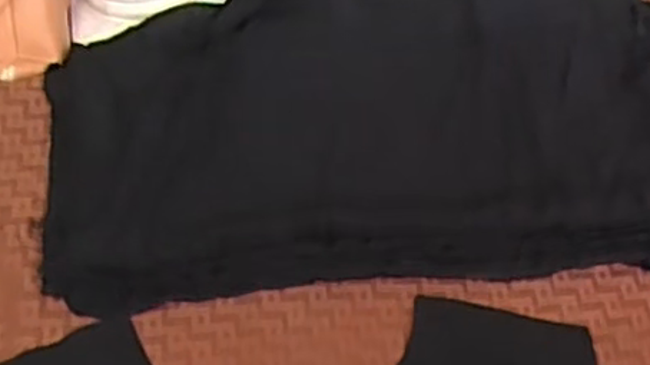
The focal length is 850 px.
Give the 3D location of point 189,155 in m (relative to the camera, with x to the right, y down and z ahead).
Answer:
(-0.094, -0.019, 0.612)

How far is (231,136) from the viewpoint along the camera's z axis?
2.011ft

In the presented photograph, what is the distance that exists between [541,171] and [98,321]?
32.3 centimetres

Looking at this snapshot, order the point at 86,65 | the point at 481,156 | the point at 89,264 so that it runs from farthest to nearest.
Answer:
the point at 86,65 → the point at 481,156 → the point at 89,264

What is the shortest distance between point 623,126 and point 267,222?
0.280 m

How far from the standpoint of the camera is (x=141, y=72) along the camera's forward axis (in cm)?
69.2

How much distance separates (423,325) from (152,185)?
20.9 centimetres

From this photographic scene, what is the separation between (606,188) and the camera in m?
0.588

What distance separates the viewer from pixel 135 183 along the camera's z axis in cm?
60.6

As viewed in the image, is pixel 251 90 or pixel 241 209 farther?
pixel 251 90

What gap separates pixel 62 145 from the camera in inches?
26.12

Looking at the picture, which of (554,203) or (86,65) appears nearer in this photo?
(554,203)

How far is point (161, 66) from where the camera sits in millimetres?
691

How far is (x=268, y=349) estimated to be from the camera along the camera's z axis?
547 mm

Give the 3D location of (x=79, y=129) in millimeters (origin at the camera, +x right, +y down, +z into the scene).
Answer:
(-184, -39, 666)

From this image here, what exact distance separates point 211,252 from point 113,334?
8.0 cm

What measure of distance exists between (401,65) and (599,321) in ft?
0.837

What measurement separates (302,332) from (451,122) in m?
0.204

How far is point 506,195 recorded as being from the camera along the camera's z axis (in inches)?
23.25

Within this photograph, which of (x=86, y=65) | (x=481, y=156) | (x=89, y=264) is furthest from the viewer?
(x=86, y=65)

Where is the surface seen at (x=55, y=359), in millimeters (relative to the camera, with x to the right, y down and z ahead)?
(-167, 111, 542)

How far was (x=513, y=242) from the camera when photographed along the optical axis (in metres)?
0.578

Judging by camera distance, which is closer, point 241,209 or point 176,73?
point 241,209
